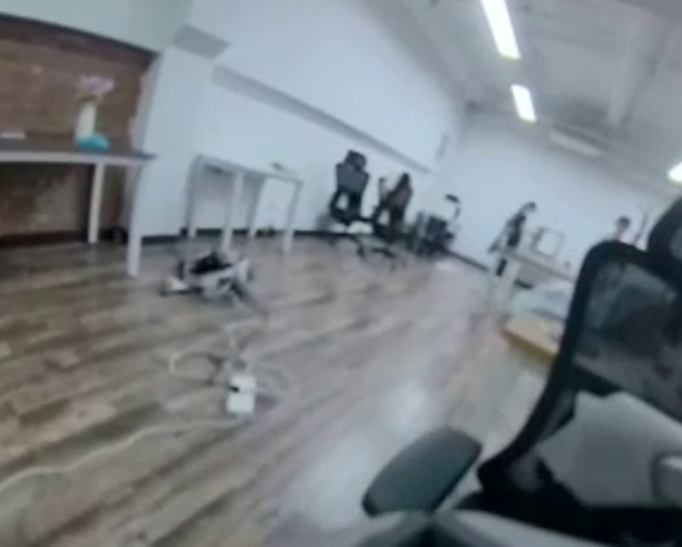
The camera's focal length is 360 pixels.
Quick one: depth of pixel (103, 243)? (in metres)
about 2.573 m

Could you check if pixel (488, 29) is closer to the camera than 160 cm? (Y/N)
N

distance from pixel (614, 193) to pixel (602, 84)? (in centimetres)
about 188.6 cm

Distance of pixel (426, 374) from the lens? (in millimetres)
about 1954 mm

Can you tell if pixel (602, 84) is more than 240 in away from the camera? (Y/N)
N

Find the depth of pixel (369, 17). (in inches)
about 143.9 in

